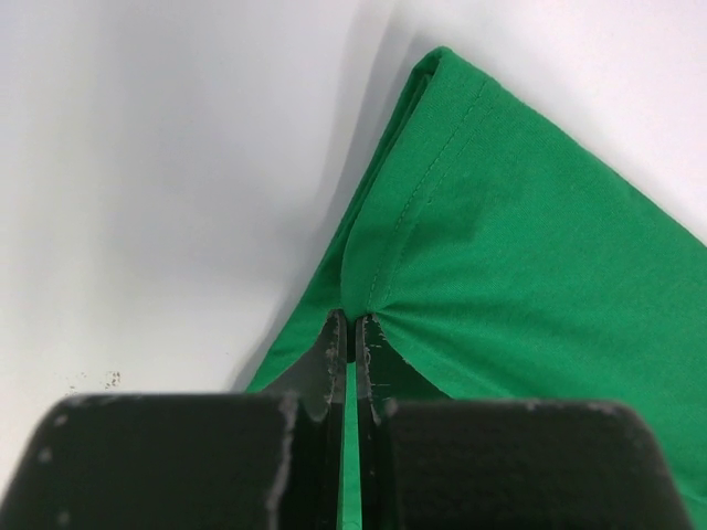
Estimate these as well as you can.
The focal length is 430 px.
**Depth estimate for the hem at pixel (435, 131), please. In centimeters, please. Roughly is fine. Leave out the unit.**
15

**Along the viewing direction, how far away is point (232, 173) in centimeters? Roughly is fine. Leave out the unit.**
15

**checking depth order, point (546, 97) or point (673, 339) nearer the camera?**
point (546, 97)

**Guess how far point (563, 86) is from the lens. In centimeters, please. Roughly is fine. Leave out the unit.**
16

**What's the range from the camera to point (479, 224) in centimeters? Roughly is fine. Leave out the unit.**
16

